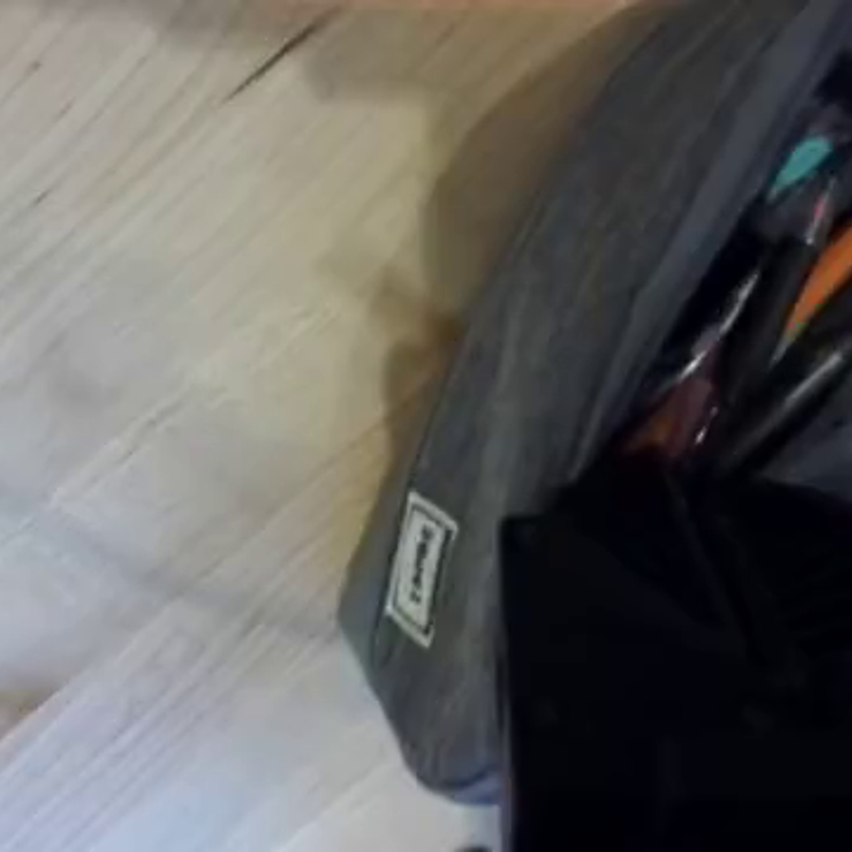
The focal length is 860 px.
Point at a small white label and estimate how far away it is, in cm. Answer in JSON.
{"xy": [427, 536], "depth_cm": 22.6}
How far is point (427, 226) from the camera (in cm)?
24.0
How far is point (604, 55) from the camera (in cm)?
23.4
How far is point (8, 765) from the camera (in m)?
0.267
